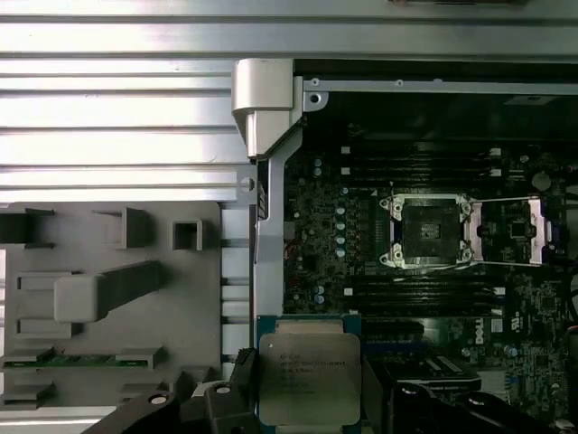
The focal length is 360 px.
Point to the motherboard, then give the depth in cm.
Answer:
(316,245), 35.6 cm

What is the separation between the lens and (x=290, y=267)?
0.350m

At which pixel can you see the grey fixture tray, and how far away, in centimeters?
(109, 299), 24.9 centimeters

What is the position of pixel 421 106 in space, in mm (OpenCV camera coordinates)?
(91, -79, 243)

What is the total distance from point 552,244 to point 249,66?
35.0 cm

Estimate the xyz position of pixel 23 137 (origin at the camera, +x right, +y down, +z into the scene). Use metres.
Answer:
(-0.278, -0.089, 0.373)

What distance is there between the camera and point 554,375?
0.357 meters

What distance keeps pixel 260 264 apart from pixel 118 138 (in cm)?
26.0

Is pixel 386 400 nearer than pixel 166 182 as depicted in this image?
Yes

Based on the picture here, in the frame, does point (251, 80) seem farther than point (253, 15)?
No

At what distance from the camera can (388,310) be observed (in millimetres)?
354

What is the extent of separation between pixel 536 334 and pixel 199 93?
1.398 ft

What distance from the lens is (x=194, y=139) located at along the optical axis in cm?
37.5

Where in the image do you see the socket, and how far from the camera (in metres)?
(429, 231), 0.357 metres

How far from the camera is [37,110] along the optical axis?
0.374 metres

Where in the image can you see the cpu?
(309, 374)

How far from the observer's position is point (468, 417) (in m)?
0.101

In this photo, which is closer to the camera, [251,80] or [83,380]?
[251,80]

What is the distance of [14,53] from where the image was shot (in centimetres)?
37.5

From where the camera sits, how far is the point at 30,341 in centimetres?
35.9

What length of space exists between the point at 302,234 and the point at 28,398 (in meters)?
0.303
